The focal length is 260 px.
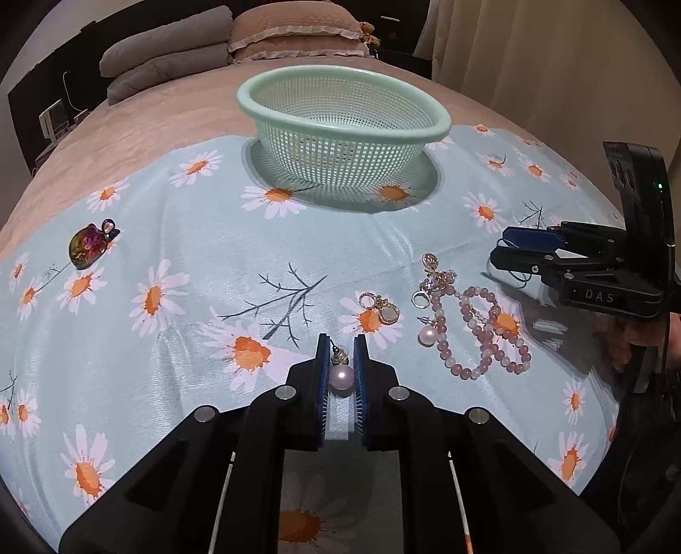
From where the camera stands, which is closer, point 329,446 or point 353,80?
point 329,446

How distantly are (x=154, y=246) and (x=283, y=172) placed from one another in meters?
0.137

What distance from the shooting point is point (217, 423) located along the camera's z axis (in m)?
0.064

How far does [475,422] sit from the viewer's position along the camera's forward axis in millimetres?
63

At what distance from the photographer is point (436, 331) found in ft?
0.522

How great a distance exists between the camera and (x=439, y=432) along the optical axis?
2.39 inches

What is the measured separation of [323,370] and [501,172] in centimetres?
34.9

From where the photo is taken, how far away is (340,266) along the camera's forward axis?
178 millimetres

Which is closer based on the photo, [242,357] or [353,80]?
[242,357]

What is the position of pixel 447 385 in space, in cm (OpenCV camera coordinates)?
(6.3, 6.3, 13.6)

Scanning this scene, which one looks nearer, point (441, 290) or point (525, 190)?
point (441, 290)

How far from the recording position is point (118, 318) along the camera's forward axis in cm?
13.2

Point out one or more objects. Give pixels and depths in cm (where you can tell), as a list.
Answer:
- dark iridescent hair clip (89,245)
- mint green mesh basket (340,114)
- cloth (213,238): 17.4 cm
- curtain (553,64)
- pearl earring (341,377): 11.8 cm
- pink bead bracelet (481,336)

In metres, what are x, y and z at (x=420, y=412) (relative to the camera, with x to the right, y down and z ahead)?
(0.025, 0.041, 0.070)

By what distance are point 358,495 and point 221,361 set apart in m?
0.101

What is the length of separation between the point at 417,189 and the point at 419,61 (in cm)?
164.1

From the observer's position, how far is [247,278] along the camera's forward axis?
0.162 metres

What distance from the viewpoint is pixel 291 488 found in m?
0.093
